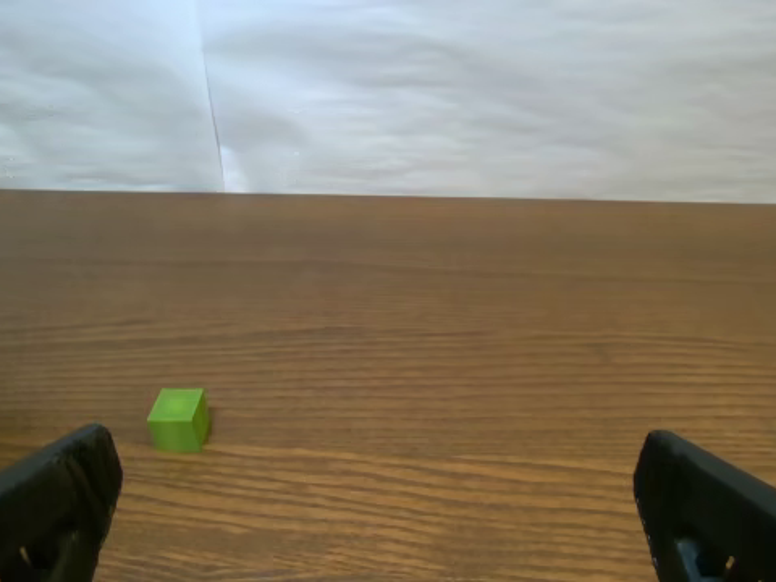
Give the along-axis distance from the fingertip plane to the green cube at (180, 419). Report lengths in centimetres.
Approx. 16.1 centimetres.
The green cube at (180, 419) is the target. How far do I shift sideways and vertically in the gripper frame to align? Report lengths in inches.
4.6 inches left / 5.3 inches down.
